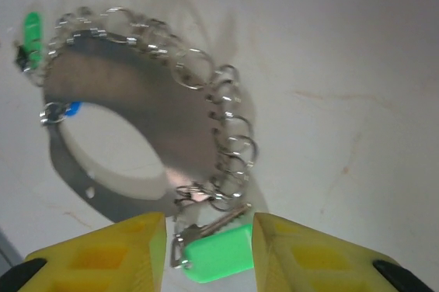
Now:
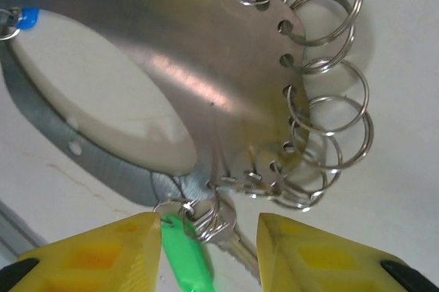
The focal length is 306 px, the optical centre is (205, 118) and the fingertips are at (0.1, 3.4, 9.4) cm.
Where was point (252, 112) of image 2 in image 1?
[197, 148]
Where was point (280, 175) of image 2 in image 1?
[214, 186]
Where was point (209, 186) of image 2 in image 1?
[175, 201]
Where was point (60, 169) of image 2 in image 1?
[74, 215]
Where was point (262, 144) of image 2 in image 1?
[203, 167]
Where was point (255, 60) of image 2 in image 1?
[196, 117]
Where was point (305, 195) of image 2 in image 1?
[229, 198]
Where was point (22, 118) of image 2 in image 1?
[55, 177]
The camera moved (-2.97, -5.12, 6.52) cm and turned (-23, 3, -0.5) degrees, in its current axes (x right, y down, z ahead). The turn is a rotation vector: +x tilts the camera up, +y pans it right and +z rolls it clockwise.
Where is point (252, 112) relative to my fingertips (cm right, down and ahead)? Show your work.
Same point in image 1: (197, 148)
Lens distortion: small
With the camera's turn undone = (197, 148) rotated by (23, -3, 0.5) degrees = (180, 22)
Disparity in y = 22 - 112 = -90 px
Pixels from centre = 22 - 118 = -96 px
Depth = (focal length * move down - pixels from centre * move ahead) / disparity = (306 * (-5.12) - (-96) * 6.52) / (-90) = (-1566.72 - (-625.92)) / (-90) = -940.8 / (-90) = 10.5 cm
Right of the camera = (x - centre x) * depth / focal length = (252 - 205) * 10.5 / 306 = 1.6 cm
Down from the camera = (y - centre y) * depth / focal length = (112 - 118) * 10.5 / 306 = -0.2 cm
From the fingertips = (right, down, depth) - fingertips = (1.6, -0.2, 10.5) - (0.1, 3.4, 9.4) = (1.5, -3.6, 1.1) cm
Between the fingers? no
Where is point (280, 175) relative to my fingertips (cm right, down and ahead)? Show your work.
Same point in image 1: (214, 186)
Lens distortion: small
With the camera's turn undone = (214, 186) rotated by (23, -3, 0.5) degrees = (198, 61)
Disparity in y = 61 - 175 = -114 px
Pixels from centre = 61 - 118 = -57 px
Depth = (focal length * move down - pixels from centre * move ahead) / disparity = (306 * (-5.12) - (-57) * 6.52) / (-114) = (-1566.72 - (-371.64)) / (-114) = -1195.08 / (-114) = 10.5 cm
Right of the camera = (x - centre x) * depth / focal length = (280 - 205) * 10.5 / 306 = 2.6 cm
Down from the camera = (y - centre y) * depth / focal length = (175 - 118) * 10.5 / 306 = 2.0 cm
From the fingertips = (right, down, depth) - fingertips = (2.6, 2.0, 10.5) - (0.1, 3.4, 9.4) = (2.5, -1.4, 1.1) cm
Between the fingers? no
